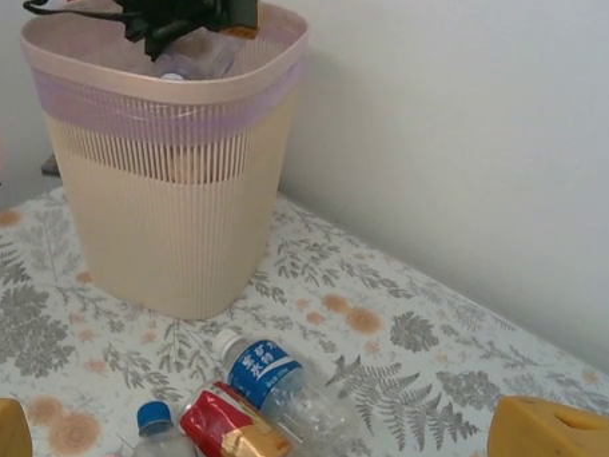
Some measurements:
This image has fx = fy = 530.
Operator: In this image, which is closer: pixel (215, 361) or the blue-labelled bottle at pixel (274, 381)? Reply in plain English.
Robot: Going with the blue-labelled bottle at pixel (274, 381).
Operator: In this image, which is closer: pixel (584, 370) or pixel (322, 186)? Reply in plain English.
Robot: Going with pixel (584, 370).
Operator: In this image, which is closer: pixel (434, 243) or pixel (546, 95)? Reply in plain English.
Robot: Going with pixel (546, 95).
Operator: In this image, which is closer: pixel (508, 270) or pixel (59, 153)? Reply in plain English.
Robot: Going with pixel (59, 153).
